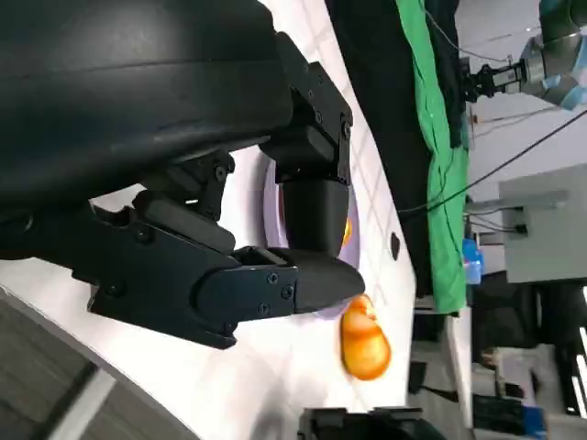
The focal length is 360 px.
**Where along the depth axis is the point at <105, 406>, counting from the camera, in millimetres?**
749 millimetres

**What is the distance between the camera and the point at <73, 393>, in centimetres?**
69.6 centimetres

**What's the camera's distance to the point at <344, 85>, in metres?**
0.540 metres

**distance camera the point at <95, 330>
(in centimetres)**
17.4 centimetres

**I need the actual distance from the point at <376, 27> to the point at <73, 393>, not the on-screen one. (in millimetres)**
864 millimetres

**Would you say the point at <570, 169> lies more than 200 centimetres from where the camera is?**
No

